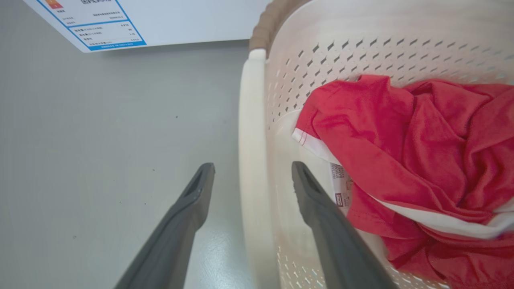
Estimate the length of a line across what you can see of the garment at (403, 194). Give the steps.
Real size ≈ 18.7 cm
Edges: (403, 88), (403, 270)
Size in the image = 270 - 88 = 182 px
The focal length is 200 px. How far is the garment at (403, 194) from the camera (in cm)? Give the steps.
Distance = focal length · real size / size in the image = 200 · 18.7 / 182 = 20.5 cm
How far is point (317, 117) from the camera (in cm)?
23.0
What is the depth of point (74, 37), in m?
0.211
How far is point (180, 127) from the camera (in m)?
0.264
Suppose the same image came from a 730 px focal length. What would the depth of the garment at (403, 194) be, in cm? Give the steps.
Distance = focal length · real size / size in the image = 730 · 18.7 / 182 = 75.0 cm
